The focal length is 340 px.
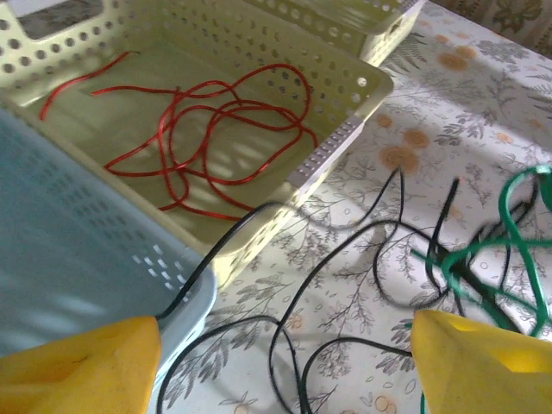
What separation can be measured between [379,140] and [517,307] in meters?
0.19

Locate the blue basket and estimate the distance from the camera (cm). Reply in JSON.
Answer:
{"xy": [69, 259], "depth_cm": 23.5}

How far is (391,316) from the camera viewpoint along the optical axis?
24.1 centimetres

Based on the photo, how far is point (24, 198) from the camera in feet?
0.84

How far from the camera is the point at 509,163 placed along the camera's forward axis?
34.5cm

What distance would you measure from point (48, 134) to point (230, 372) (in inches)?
7.06

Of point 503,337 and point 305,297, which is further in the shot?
point 305,297

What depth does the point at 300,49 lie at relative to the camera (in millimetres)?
298

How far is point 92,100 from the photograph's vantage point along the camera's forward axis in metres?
0.33

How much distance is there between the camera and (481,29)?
0.50 m

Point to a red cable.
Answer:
(224, 115)

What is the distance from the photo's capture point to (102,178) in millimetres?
179

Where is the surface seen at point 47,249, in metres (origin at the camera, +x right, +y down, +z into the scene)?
(-0.165, 0.030, 0.237)

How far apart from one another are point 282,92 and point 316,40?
67 millimetres

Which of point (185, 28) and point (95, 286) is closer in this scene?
point (95, 286)

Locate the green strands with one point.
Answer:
(450,268)

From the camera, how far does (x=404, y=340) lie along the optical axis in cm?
23.2

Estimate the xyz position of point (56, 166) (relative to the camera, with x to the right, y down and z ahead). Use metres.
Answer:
(-0.130, -0.024, 0.195)

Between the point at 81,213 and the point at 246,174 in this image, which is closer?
the point at 81,213

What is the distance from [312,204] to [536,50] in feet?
1.67
